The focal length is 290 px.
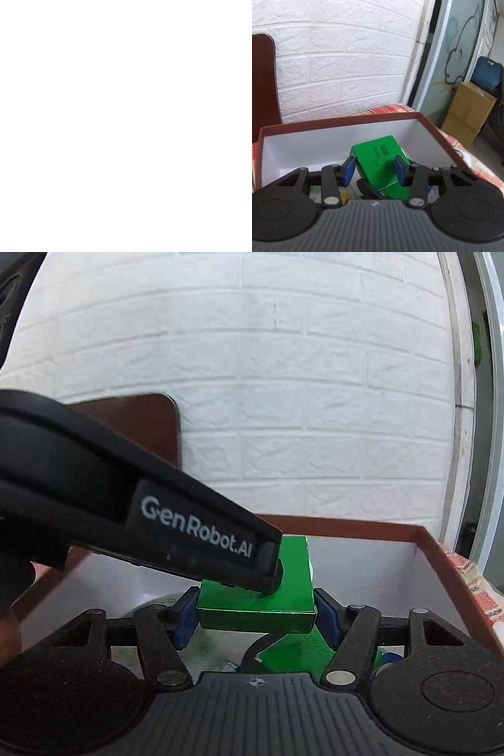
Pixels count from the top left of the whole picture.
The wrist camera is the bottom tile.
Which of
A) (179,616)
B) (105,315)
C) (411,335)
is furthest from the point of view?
(411,335)

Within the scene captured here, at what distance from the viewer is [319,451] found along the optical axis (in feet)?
1.382

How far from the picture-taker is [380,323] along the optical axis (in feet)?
1.200

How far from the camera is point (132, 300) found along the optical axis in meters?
0.322

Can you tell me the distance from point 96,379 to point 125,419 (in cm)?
8.9

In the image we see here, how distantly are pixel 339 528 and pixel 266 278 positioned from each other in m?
0.377

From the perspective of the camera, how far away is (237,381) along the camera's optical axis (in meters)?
0.380

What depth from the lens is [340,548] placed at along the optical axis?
239 millimetres

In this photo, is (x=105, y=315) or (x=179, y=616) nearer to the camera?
(x=179, y=616)

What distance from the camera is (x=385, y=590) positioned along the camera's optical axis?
0.803 feet

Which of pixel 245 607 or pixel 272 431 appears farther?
pixel 272 431

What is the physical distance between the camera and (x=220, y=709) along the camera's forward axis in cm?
4.5

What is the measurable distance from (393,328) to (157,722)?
531 mm

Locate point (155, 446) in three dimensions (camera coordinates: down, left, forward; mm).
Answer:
(-80, 132, 372)

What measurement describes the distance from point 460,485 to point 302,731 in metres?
0.564

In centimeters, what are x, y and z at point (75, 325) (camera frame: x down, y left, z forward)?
(-28.1, 27.3, 31.9)

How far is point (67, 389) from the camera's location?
349 millimetres

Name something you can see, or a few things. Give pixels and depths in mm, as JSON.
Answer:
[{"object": "green carton", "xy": [258, 600], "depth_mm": 110}]
